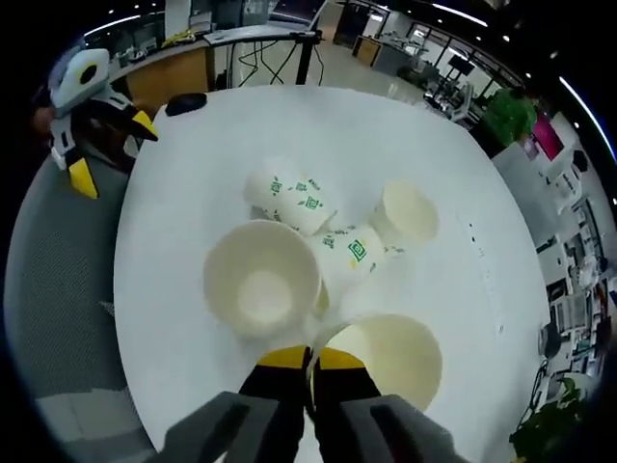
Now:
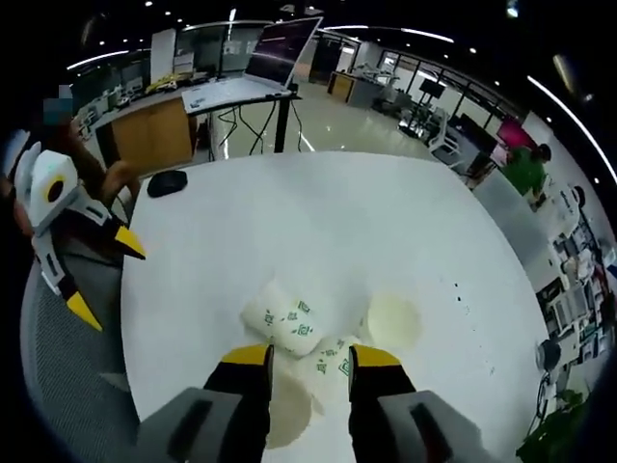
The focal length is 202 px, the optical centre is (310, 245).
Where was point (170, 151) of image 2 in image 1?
hidden
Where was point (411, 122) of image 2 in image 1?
[436, 94]
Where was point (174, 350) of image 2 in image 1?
[166, 240]
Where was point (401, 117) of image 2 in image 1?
[427, 88]
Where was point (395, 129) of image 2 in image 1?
[420, 99]
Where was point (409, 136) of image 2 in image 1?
[433, 107]
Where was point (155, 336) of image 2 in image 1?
[151, 227]
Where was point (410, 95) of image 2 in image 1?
[438, 68]
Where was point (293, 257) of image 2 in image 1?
[307, 159]
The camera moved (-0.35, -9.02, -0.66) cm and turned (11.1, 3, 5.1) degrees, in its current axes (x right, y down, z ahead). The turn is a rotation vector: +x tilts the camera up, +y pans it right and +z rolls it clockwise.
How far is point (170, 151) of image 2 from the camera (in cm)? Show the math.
Same point in image 1: hidden, so can't triangulate
Estimated depth ≈ 127.6 cm
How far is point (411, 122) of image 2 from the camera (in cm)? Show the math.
Same point in image 1: (436, 94)
Lens distortion: too large to triangulate
Estimated depth ≈ 323.6 cm
